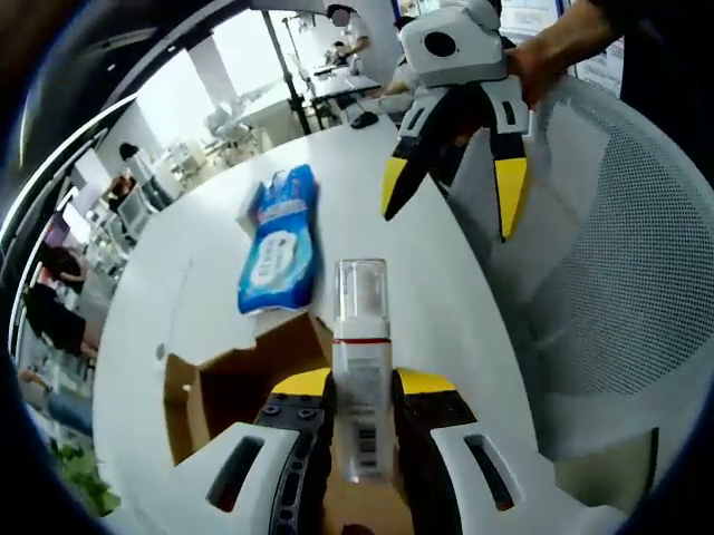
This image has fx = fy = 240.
Query: how much behind the spot at pixel [482, 394] is the spot at pixel [292, 171]
A. 419 millimeters
B. 128 millimeters
C. 231 millimeters
Result: C.
Query: Need to know how much deeper the spot at pixel [510, 354] is than the white pump bottle seen at [362, 334].
A. 245 millimeters
B. 113 millimeters
Result: B.
Query: If I'm looking through this camera, how far away is the open brown cardboard box seen at [212, 392]?
A. 190 millimeters
B. 301 millimeters
Result: A.
